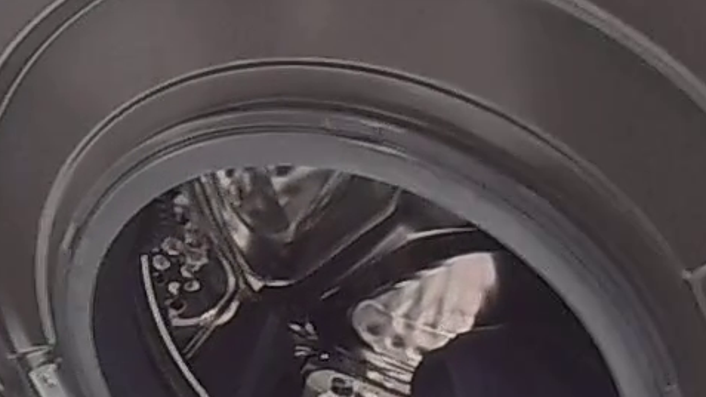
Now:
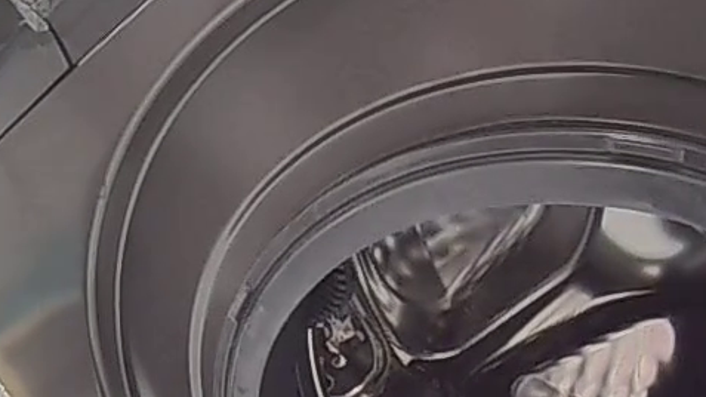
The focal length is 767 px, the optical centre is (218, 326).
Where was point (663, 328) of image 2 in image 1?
[484, 260]
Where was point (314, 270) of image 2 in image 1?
[124, 210]
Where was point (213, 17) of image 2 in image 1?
[41, 12]
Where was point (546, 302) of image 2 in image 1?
[375, 237]
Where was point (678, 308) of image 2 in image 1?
[490, 245]
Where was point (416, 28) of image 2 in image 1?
[193, 29]
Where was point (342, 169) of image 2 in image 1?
[145, 134]
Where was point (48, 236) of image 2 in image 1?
out of view
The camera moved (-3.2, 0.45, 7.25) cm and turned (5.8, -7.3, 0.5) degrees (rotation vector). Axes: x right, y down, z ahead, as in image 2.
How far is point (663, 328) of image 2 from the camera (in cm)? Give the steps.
Same point in image 1: (484, 260)
Lens distortion: too large to triangulate
Depth by eye ≈ 50.0 cm
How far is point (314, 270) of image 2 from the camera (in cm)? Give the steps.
Same point in image 1: (124, 210)
Lens distortion: small
Without the rotation = (124, 210) rotated by (-5.8, 7.3, -0.5) degrees = (222, 290)
Parallax in x = 222 - 314 = -92 px
Pixels from centre = 222 - 218 = 4 px
Depth = (focal length * move right - pixels from centre * move ahead) / parallax = (767 * (-3.2) - 4 * 7.25) / (-92) = (-2454.4 - 29) / (-92) = -2483.4 / (-92) = 27.0 cm
